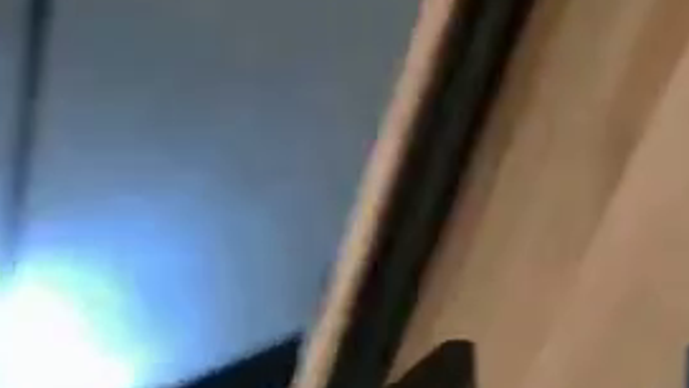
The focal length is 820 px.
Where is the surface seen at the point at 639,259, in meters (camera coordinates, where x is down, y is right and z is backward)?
(0.023, 0.106, -0.281)

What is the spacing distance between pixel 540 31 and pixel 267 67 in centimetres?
122.0

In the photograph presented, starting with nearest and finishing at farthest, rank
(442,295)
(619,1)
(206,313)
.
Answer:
1. (619,1)
2. (442,295)
3. (206,313)

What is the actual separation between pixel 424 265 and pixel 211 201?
4.335 feet

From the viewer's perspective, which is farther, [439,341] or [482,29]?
[439,341]

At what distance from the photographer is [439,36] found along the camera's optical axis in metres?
0.301

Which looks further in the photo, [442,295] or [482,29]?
[442,295]

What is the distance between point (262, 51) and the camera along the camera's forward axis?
1.491 metres

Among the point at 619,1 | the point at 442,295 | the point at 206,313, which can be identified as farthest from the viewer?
the point at 206,313

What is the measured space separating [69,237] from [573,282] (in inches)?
71.01

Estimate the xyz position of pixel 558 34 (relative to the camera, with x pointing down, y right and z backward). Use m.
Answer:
(-0.057, 0.077, -0.289)

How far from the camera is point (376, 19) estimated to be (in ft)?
4.331

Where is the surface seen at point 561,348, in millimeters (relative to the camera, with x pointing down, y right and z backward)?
(60, 84, -309)

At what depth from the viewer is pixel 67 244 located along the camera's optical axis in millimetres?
1983

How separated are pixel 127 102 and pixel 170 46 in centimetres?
17.9

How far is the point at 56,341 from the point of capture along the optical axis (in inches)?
82.30

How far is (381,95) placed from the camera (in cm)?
133.8

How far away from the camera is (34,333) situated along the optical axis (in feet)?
7.047

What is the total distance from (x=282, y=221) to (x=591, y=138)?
1.257m

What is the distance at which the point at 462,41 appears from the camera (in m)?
0.301

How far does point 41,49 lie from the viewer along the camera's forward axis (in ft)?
6.268

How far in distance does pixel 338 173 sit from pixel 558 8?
3.733 ft

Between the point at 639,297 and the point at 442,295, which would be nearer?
the point at 639,297
